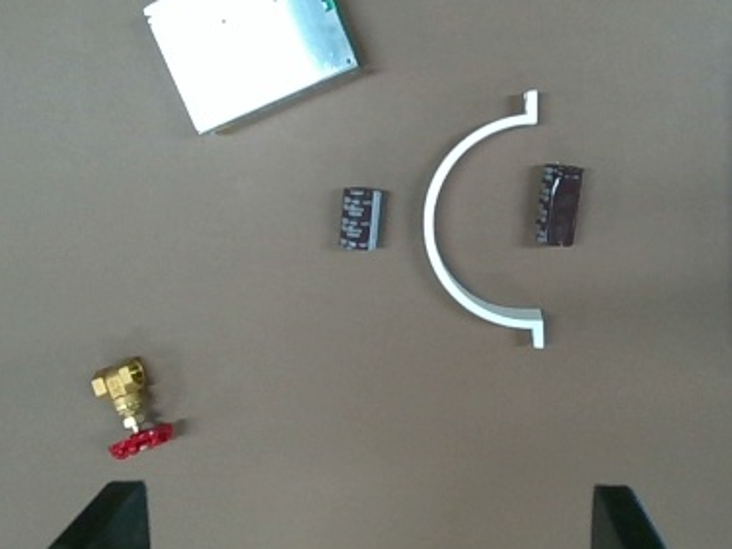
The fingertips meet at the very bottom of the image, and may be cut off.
The sideways correction needed to align the end effector with the white bracket at (509, 316) is 3.2 inches right.
The axial distance from the jaws to the white bracket at (509, 316) is 17.0 inches.
